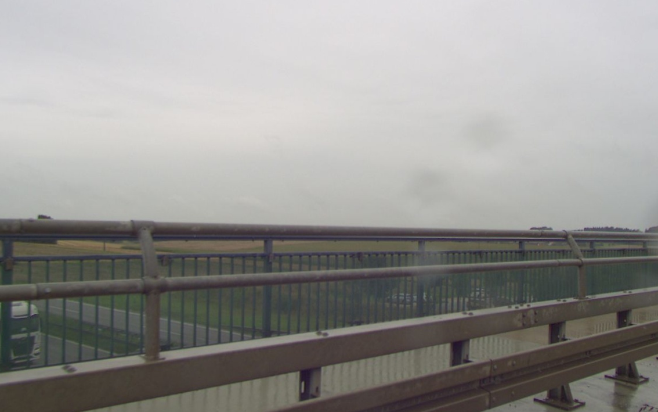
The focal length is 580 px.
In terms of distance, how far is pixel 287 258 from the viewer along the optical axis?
20.1 feet

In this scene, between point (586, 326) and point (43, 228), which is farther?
point (586, 326)

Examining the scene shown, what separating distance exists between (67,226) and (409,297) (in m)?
5.53

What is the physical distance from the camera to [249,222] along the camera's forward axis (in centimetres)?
295

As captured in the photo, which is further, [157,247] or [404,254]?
[404,254]

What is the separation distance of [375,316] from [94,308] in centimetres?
338

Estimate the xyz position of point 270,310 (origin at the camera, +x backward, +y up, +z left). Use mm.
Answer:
(-5918, -1044, 609)

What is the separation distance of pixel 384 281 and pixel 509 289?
2815mm

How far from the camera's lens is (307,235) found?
20.8 ft

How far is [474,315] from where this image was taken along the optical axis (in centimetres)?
834

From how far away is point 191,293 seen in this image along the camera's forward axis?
5350 mm

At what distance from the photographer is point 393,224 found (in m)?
3.64

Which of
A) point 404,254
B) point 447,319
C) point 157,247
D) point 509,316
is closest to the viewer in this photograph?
point 157,247

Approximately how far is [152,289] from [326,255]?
2.08 metres

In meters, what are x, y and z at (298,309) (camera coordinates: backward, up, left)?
(-6.16, -1.08, 0.33)

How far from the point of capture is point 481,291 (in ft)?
27.5

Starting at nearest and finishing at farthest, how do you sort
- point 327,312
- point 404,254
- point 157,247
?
point 157,247 → point 327,312 → point 404,254

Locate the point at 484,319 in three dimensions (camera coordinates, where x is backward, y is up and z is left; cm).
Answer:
(-843, -160, -228)

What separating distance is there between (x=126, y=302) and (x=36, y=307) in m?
0.72

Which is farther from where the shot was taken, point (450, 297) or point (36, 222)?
point (450, 297)

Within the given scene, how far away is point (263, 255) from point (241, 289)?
45 centimetres

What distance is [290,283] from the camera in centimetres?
610

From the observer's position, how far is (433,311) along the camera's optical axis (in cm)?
765
